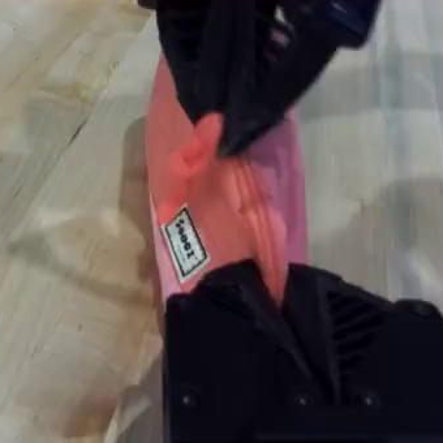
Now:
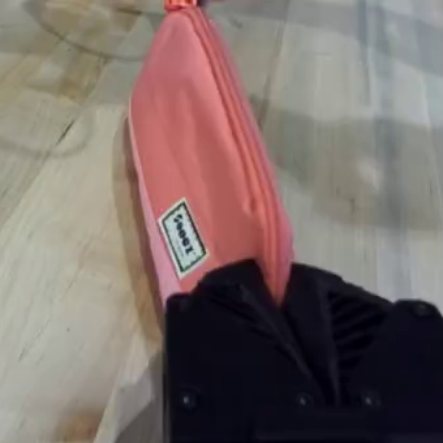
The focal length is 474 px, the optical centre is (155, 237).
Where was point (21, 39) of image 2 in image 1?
[33, 42]
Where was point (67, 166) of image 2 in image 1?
[78, 166]
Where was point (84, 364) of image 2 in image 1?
[95, 360]
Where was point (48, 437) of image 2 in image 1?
[61, 431]
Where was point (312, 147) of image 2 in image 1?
[321, 147]
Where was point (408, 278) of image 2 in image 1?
[417, 276]
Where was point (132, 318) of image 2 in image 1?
[142, 315]
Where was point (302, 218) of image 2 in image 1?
[312, 217]
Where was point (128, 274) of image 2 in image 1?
[138, 272]
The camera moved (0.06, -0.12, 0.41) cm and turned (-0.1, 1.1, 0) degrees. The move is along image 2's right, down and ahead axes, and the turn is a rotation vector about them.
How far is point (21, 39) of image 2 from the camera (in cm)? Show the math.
In image 1: (33, 42)
Lens distortion: small
Without the rotation = (33, 42) rotated by (0.1, -1.1, 0) degrees = (23, 40)
Parallax in x = 23 − 21 = 2 px, too small to triangulate
Depth ≈ 39.5 cm
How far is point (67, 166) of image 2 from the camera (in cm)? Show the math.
In image 1: (78, 166)
Lens distortion: small
Without the rotation = (78, 166) rotated by (0.1, -1.1, 0) degrees = (69, 165)
Parallax in x = 69 − 67 = 2 px, too small to triangulate
Depth ≈ 31.5 cm
